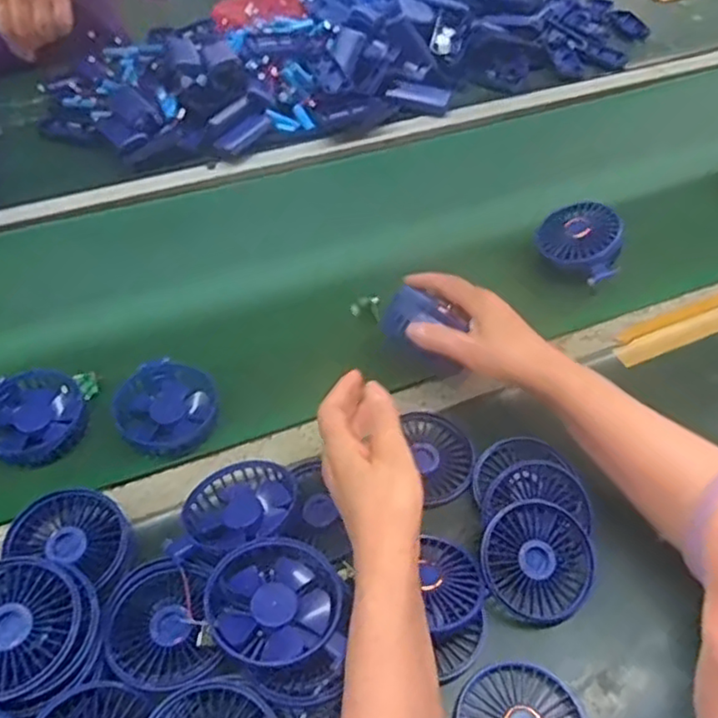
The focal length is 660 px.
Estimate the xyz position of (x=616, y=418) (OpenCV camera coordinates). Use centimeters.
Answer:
(19.9, 4.6, 50.9)

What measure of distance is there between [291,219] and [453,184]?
0.236m

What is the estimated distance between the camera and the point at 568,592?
1.607ft

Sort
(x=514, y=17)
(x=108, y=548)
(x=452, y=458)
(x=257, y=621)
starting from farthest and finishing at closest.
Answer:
1. (x=514, y=17)
2. (x=452, y=458)
3. (x=108, y=548)
4. (x=257, y=621)

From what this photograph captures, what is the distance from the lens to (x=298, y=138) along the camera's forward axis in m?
0.896

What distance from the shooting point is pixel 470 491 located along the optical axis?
55.1 centimetres

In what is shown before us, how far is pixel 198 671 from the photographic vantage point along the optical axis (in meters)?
0.428

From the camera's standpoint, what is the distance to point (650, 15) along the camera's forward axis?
1.156 meters

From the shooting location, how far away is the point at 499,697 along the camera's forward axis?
44.5cm

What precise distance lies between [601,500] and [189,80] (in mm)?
721

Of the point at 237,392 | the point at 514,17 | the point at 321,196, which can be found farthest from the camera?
the point at 514,17

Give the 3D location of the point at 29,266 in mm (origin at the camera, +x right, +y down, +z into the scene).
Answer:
(-345, -96, 701)

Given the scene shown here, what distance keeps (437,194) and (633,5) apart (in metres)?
0.618

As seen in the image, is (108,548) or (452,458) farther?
(452,458)

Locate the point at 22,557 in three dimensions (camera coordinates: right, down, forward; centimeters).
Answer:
(-23.3, 13.8, 45.4)

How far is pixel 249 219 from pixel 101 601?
0.522 meters

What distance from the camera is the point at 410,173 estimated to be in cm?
91.9

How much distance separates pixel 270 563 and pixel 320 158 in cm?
59.3

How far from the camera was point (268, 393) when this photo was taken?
753 mm

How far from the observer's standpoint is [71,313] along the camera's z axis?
702 mm

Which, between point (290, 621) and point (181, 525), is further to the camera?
point (181, 525)

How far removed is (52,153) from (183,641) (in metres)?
0.685

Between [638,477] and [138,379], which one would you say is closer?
[638,477]
